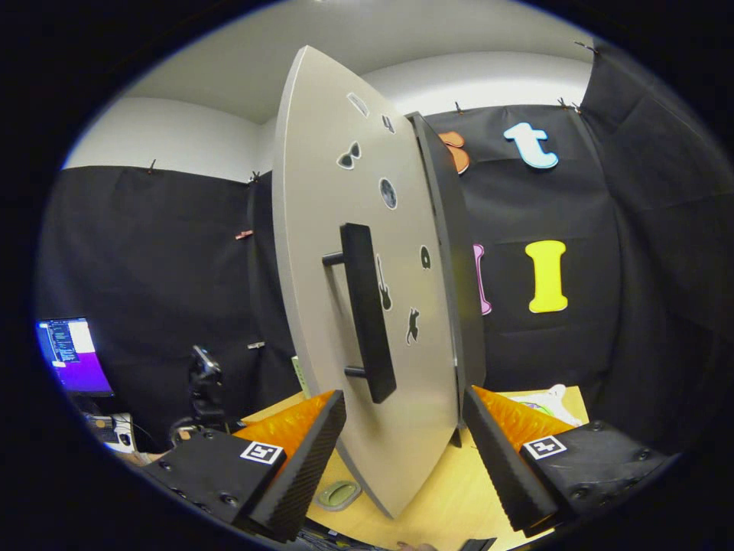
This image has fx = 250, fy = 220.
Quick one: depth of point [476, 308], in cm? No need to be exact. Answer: 59 cm.
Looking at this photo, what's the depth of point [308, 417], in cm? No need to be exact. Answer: 11 cm.
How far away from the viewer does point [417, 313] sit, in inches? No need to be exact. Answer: 12 in.
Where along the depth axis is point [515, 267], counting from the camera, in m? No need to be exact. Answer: 0.80 m.
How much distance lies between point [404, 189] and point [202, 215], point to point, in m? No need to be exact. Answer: 1.53 m.
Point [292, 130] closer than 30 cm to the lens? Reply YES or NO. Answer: YES.
